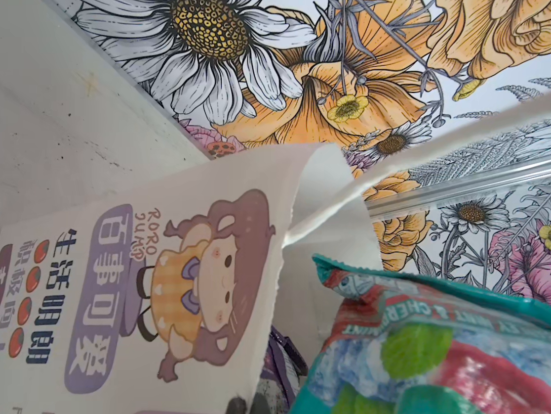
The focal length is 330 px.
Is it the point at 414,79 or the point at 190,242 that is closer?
the point at 190,242

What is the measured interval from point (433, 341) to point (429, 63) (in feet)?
1.640

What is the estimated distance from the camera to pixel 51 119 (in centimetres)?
32.5

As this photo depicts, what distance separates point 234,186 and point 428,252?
749 mm

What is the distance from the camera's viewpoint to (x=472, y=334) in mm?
107

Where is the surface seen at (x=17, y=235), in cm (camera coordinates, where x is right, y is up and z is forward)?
(-18.2, -1.9, 21.9)

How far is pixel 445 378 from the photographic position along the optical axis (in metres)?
0.100

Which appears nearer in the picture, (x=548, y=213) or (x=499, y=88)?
(x=499, y=88)

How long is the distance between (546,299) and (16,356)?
82.8 cm

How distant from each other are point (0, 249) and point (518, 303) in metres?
0.305

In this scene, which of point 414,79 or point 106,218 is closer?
point 106,218

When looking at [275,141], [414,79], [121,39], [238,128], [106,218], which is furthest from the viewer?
[275,141]

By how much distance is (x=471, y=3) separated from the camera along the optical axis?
448 mm

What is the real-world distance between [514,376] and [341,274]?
5.9 centimetres

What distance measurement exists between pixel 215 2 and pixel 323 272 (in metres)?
0.379

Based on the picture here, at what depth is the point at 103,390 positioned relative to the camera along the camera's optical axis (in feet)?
0.419

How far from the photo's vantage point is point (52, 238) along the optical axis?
0.194 m

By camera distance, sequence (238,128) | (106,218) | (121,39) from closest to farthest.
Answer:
(106,218) → (121,39) → (238,128)

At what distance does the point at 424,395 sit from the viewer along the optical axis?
99 millimetres

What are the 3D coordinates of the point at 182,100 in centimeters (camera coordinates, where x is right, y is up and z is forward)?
(-15.0, 15.7, 52.9)

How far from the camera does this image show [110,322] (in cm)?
14.1

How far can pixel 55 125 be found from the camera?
0.328 metres

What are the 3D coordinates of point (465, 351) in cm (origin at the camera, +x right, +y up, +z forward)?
(5.7, -4.1, 10.3)
